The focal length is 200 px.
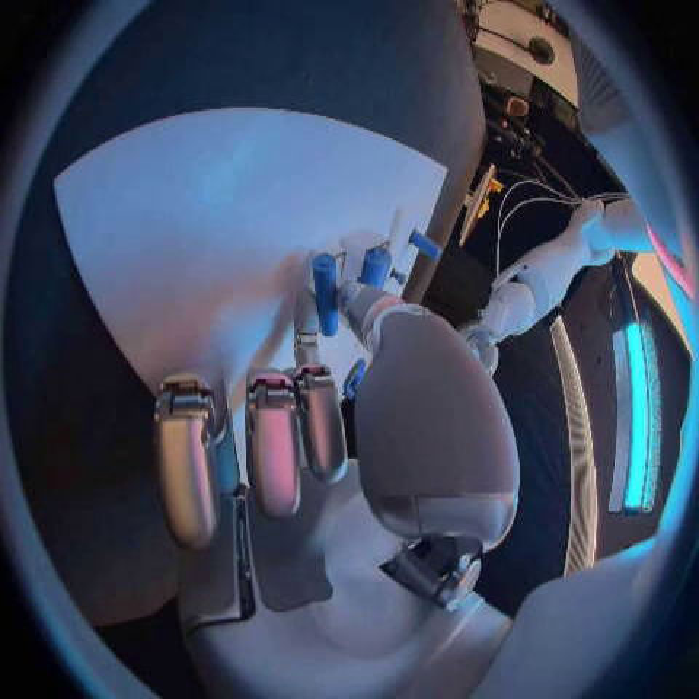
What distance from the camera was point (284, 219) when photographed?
9.3cm

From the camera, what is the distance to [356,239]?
14.4 cm

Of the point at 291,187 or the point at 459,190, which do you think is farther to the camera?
the point at 459,190

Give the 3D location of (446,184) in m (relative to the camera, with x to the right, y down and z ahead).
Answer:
(0.181, -0.236, 0.278)

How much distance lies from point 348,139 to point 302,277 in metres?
0.078

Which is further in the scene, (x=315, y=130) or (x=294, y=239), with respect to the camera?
(x=294, y=239)

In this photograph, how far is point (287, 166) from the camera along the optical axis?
0.077 meters

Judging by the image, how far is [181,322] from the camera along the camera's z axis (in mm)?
72

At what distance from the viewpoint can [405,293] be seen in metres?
0.437

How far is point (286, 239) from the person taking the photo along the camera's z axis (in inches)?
3.98

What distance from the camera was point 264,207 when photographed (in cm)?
8.1

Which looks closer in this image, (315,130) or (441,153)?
(315,130)

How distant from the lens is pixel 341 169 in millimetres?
103

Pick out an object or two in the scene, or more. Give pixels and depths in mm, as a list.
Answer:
- white task board [190,235]: 59 mm

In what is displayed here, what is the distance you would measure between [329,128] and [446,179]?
29.9 centimetres

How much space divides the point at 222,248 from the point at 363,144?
0.336 ft

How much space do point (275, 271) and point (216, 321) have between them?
41 millimetres

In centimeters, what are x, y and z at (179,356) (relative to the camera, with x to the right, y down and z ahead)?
(-8.4, 0.3, 7.8)
